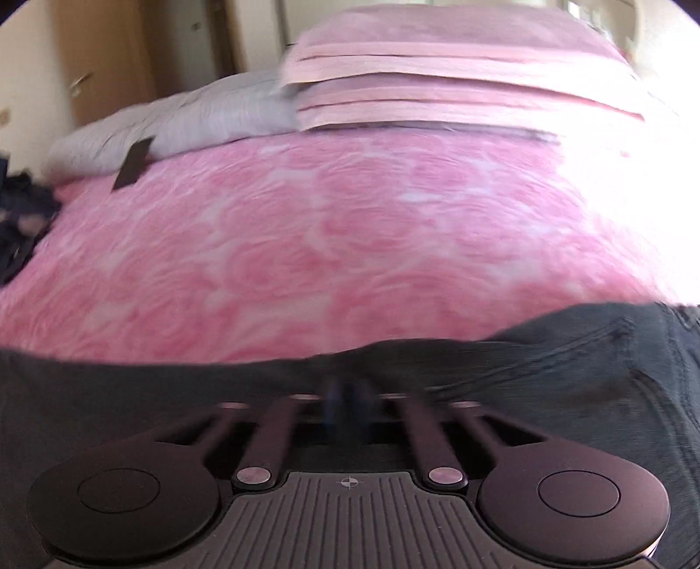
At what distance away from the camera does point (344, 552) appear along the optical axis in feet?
0.129

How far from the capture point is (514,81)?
0.460 metres

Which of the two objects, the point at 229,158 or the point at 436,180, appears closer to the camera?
the point at 436,180

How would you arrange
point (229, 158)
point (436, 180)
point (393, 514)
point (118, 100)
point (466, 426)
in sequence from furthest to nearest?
point (118, 100)
point (229, 158)
point (436, 180)
point (466, 426)
point (393, 514)

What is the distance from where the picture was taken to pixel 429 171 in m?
0.439

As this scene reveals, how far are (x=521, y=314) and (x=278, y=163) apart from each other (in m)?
0.453

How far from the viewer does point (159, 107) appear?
748 millimetres

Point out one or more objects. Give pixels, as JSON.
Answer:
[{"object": "stitched back pocket", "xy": [612, 371]}]

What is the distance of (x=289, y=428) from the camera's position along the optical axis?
0.259 ft

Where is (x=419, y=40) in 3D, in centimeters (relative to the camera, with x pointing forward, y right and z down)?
(47.1, 14.0, -50.8)

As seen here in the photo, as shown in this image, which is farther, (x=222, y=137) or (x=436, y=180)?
(x=222, y=137)

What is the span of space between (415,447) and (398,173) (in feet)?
1.426

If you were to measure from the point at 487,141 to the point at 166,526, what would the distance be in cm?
65.8

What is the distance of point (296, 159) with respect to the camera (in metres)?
0.518

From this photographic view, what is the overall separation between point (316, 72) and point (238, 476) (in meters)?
0.658

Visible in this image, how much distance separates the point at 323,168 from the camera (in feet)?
1.578

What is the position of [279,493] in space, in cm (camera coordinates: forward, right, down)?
(5.3, -1.2, 3.5)

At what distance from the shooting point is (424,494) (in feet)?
0.171
